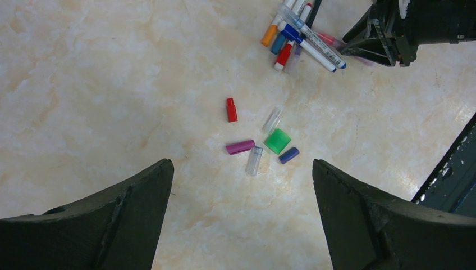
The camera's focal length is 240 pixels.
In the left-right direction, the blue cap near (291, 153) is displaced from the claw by 3 in to the right.
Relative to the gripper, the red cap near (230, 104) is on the left.
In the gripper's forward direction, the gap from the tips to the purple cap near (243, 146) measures 5 in.
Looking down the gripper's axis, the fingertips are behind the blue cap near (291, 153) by 5 in.
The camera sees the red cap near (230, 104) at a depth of 14 in.
